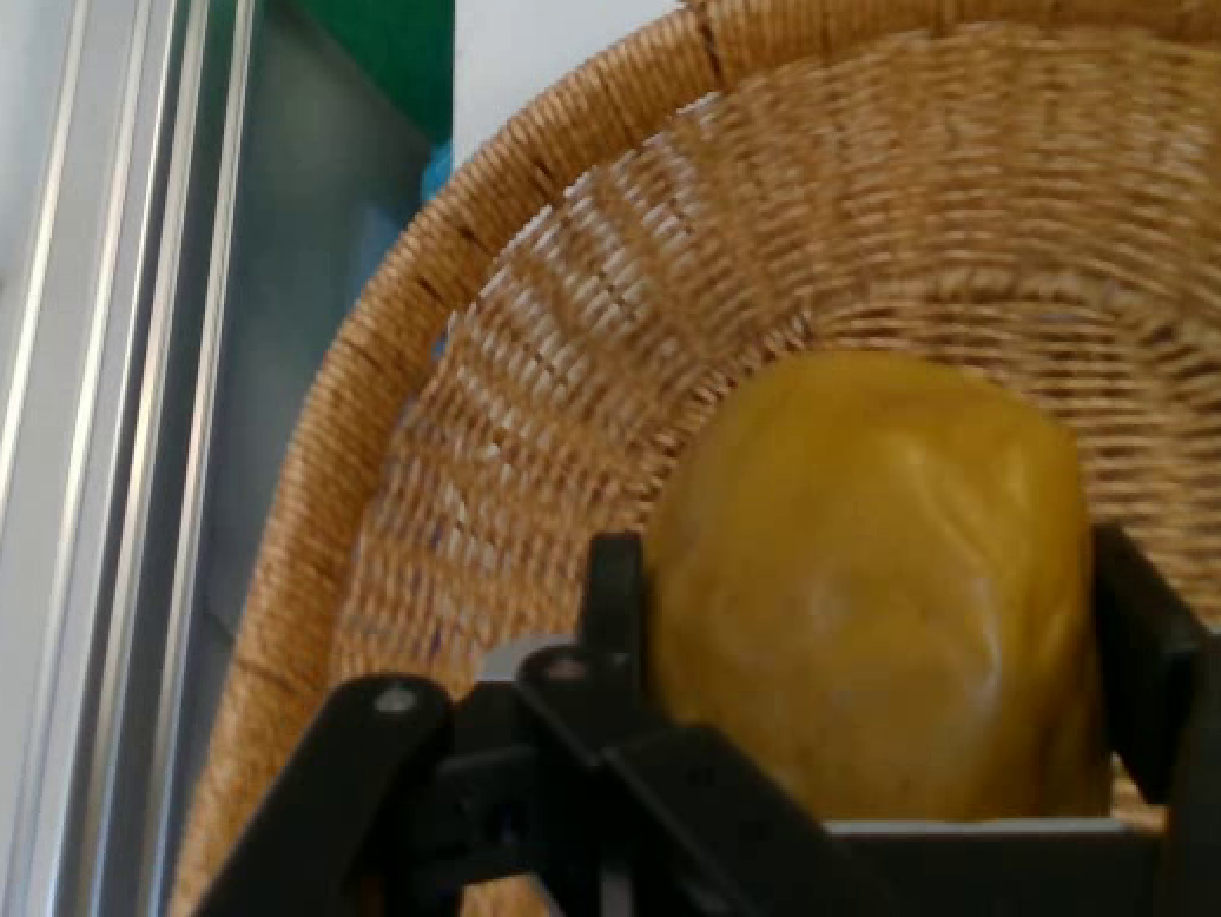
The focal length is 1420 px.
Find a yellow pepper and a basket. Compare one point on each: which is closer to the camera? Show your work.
Yellow pepper: at (866, 541), depth ≈ 15.1 cm
Basket: at (1035, 156), depth ≈ 32.3 cm
Compare the depths: 15.1 < 32.3
Closer to the camera: yellow pepper
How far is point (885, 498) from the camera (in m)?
0.15
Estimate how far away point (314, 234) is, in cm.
67.2
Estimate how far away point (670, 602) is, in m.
0.16
